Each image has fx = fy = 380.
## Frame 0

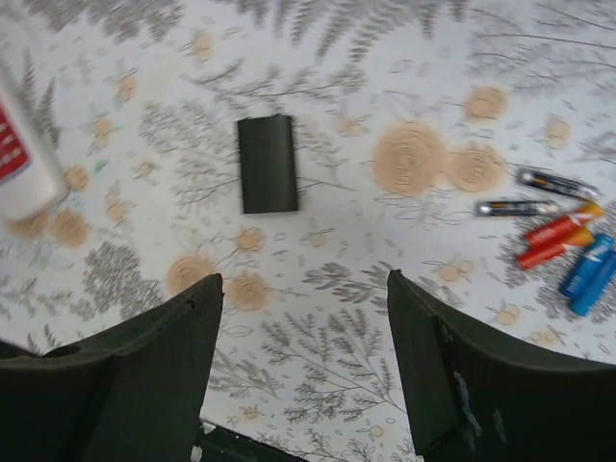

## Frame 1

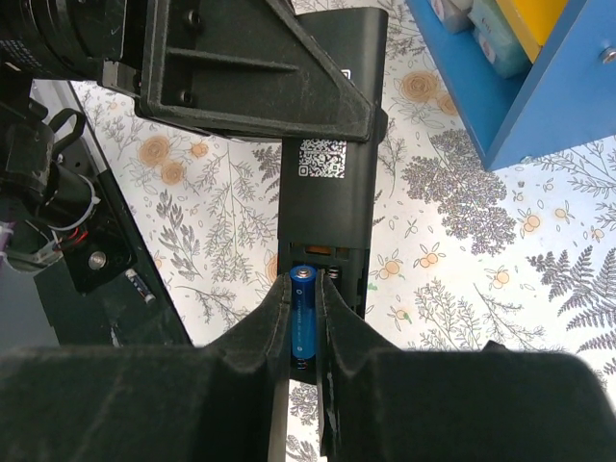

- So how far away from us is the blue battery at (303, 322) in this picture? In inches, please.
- about 5.6 inches
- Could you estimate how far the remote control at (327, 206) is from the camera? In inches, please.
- about 5.7 inches
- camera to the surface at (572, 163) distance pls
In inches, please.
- about 13.5 inches
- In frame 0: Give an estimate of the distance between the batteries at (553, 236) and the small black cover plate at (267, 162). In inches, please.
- about 7.2 inches
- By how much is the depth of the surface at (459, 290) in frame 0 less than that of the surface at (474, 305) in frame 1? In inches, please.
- 3.0 inches
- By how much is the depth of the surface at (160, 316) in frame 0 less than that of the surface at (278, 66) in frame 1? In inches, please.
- 1.5 inches
